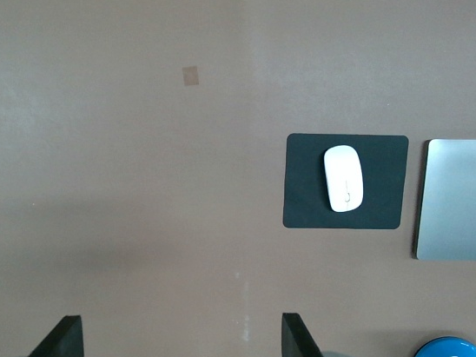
Question: Would the mouse at pixel (342, 162) go between two walls 100 millimetres apart?
Options: Yes | No
Answer: Yes

Question: What's your best estimate of how long the mouse at pixel (342, 162) is?
Options: 110 millimetres | 55 millimetres
Answer: 110 millimetres

